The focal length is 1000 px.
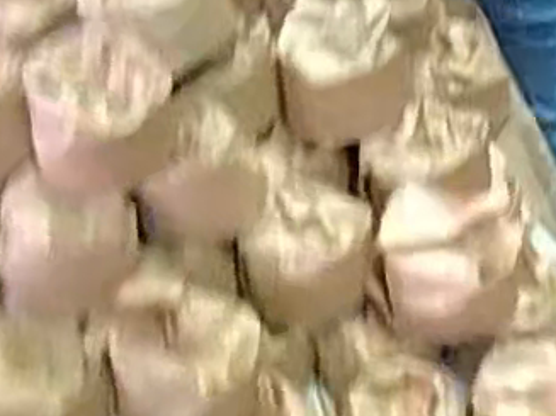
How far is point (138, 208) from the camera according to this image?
1.776ft

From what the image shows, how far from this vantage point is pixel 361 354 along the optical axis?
56.6 cm

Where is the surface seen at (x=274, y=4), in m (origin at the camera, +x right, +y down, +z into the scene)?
(-0.002, -0.133, 0.656)

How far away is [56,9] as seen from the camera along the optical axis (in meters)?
0.58

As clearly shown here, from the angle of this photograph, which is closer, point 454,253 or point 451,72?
point 454,253

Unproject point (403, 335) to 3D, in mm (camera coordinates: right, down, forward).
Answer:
(71, 72, 563)

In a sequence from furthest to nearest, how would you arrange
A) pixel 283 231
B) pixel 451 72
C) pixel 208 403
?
pixel 451 72 > pixel 283 231 > pixel 208 403

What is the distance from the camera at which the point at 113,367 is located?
519mm

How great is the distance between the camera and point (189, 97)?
1.886 feet

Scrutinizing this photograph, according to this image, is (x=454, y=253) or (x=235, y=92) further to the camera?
(x=235, y=92)

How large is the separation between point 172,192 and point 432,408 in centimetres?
17.8

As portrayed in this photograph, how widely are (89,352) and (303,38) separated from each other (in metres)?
0.22

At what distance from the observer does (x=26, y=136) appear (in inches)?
21.57

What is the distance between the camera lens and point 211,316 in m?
0.53

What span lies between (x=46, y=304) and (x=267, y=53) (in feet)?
0.67

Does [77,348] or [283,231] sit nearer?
[77,348]

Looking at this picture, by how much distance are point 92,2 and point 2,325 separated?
180 mm

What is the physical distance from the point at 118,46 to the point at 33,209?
96 millimetres

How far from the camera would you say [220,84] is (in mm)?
592

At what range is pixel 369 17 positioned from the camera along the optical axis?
0.59 meters

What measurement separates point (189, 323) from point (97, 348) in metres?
0.05

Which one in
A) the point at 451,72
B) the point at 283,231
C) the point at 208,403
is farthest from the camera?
the point at 451,72

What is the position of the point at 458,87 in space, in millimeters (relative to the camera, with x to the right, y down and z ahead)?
(128, -86, 703)
